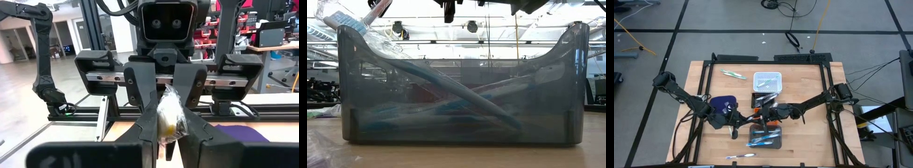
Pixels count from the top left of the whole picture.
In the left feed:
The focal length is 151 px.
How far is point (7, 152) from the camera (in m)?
1.661
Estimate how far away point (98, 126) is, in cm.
46.0
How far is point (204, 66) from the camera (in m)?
0.131
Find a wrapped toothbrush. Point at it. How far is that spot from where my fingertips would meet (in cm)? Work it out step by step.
Where the fingertips would meet: at (164, 110), depth ≈ 10.9 cm
Wrapped toothbrush: at (168, 105), depth ≈ 8.7 cm
Ahead = object depth − fingertip depth = 8.7 − 10.9 = -2.2 cm
Right of the fingertips ≈ 0.0 cm
Down from the fingertips ≈ -0.6 cm
Total distance = √(ahead² + right² + down²) = √((-2.2)² + 0.0² + (-0.6)²) = 2.3 cm
